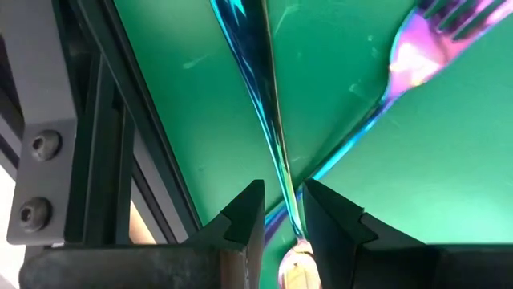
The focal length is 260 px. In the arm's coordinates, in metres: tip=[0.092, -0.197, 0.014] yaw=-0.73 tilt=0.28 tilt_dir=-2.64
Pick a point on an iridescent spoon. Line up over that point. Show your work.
Iridescent spoon: at (255, 48)
Where the gripper would land: (284, 149)
Error right in the image ≈ -0.014 m
Error up in the image ≈ 0.052 m
Image right, in the arm's axes = (cos(yaw), sin(yaw)) = (cos(-0.73), sin(-0.73)) = (0.745, -0.667)
Image up, in the arm's axes = (-sin(yaw), cos(yaw)) = (0.667, 0.745)
Move = error right × image right + error up × image up = -0.014 × (0.745, -0.667) + 0.052 × (0.667, 0.745) = (0.024, 0.048) m
New position = tip + move = (0.092, -0.197) + (0.024, 0.048) = (0.116, -0.149) m
Length of the move = √(0.024² + 0.048²) = 0.054 m
Lined up before moving (within 0.02 m)? 0.054 ≥ 0.02, so no
